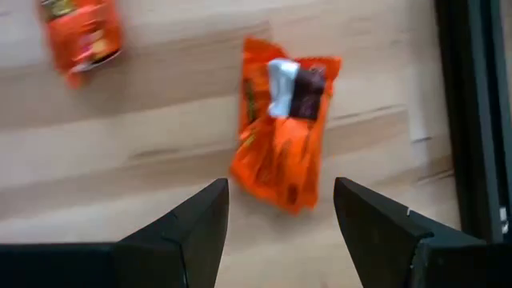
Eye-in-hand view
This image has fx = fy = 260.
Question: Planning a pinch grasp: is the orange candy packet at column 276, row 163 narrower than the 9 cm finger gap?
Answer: Yes

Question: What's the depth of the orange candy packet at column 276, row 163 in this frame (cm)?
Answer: About 12.9 cm.

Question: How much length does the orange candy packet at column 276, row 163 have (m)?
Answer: Roughly 0.071 m.

